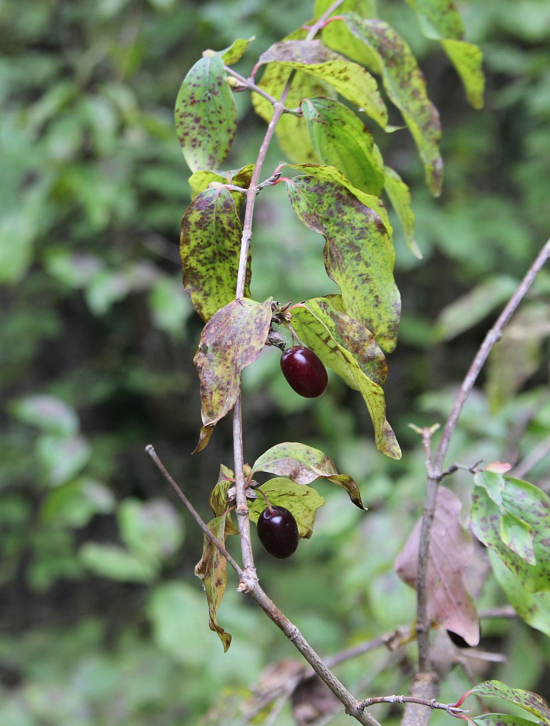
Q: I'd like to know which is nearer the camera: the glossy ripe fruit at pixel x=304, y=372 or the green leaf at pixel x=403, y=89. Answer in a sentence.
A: Of the glossy ripe fruit at pixel x=304, y=372 and the green leaf at pixel x=403, y=89, nearest the camera position is the glossy ripe fruit.
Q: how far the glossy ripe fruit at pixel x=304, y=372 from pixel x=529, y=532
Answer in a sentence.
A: The actual distance between the glossy ripe fruit at pixel x=304, y=372 and pixel x=529, y=532 is close to 3.2 in.
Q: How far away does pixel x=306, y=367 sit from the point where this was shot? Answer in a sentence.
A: From where the picture was taken, pixel x=306, y=367 is about 10.8 in away.
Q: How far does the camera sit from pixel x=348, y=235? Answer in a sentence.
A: Pixel x=348, y=235 appears at a camera distance of 11.0 in.
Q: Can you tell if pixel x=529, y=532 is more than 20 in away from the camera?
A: Nope
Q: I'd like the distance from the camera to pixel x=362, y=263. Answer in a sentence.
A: From the viewpoint of this photo, pixel x=362, y=263 is 11.0 in away.
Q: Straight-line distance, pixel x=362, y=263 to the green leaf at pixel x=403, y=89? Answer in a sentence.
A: The straight-line distance between pixel x=362, y=263 and the green leaf at pixel x=403, y=89 is 3.2 in.
